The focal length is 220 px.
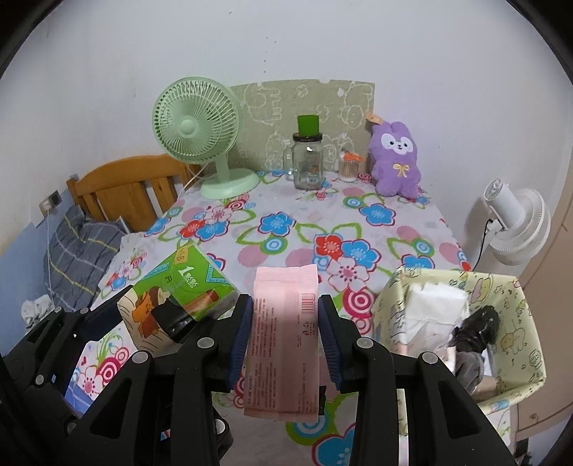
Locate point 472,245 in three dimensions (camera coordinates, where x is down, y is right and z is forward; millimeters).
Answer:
(-2, 818, 701)

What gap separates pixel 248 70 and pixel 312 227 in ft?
1.608

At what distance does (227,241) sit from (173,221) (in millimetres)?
192

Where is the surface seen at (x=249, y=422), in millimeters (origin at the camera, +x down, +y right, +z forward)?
(191, -38, 179)

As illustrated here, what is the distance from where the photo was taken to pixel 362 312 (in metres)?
0.278

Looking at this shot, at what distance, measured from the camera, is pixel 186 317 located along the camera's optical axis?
105 millimetres

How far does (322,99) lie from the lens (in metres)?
0.510

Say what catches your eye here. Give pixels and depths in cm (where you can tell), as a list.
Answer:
- purple plush toy (396,160): 46.9 cm
- cotton swab pot (349,170): 55.8 cm
- pink tissue pack (283,341): 11.0 cm
- white fan (516,222)
- cloth bin (516,298)
- green fan (201,133): 40.4 cm

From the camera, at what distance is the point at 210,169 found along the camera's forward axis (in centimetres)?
69.7

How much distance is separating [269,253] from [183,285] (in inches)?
10.55

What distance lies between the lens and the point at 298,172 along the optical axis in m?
0.523

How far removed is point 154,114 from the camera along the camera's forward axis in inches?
14.96

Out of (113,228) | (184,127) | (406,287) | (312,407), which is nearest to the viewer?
(312,407)

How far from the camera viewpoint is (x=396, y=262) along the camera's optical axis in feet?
1.112

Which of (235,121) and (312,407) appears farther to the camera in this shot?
(235,121)

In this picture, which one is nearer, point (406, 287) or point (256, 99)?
point (406, 287)

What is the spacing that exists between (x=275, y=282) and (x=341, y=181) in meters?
0.522

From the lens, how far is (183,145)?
0.424 meters
